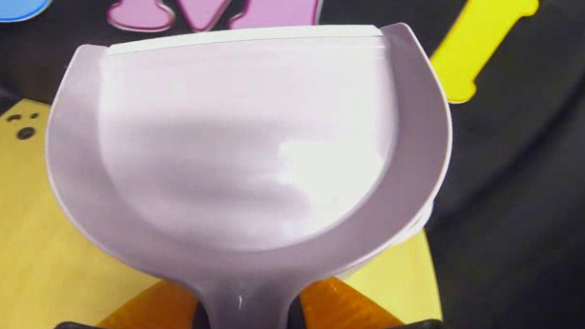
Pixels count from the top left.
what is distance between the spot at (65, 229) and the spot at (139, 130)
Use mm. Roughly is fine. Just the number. 273
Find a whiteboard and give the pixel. not in the image
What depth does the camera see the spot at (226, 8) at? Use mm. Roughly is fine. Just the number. 305
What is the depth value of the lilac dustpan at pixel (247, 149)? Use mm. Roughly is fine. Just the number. 167
